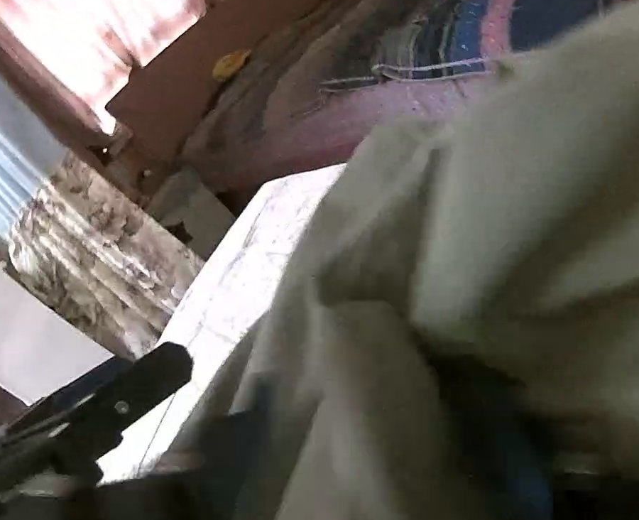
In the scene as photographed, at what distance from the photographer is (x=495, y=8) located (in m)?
0.989

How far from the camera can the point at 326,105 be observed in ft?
4.734

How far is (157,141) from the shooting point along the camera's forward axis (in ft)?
7.745

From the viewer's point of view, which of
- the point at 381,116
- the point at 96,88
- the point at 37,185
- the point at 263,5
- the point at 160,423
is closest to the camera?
the point at 160,423

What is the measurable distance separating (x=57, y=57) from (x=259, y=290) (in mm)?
2453

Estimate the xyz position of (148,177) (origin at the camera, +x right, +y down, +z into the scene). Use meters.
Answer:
(-0.993, -0.468, 2.364)

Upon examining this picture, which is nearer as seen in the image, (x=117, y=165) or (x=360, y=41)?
(x=360, y=41)

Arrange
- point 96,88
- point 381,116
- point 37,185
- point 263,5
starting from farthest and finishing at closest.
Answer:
point 263,5 → point 96,88 → point 381,116 → point 37,185

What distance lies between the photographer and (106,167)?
7.252 ft

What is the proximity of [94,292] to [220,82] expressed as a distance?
1.709 meters

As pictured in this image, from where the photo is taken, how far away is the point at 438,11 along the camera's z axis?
1.207 meters

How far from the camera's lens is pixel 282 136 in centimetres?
170.1

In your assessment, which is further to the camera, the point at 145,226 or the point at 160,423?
the point at 145,226

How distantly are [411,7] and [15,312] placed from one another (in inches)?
68.43

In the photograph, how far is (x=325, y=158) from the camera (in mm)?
1697

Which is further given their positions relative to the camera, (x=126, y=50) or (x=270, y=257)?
(x=126, y=50)

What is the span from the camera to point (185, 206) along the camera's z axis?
2187mm

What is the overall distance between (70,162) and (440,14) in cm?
119.1

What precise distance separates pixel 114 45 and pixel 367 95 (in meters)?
1.816

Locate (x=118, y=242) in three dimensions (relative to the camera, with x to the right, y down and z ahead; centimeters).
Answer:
(-60.6, -5.2, 122.0)

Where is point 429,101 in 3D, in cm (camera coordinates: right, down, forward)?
(32.0, -47.3, 121.4)

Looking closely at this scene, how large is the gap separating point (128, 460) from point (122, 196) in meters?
1.021

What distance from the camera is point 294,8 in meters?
2.915
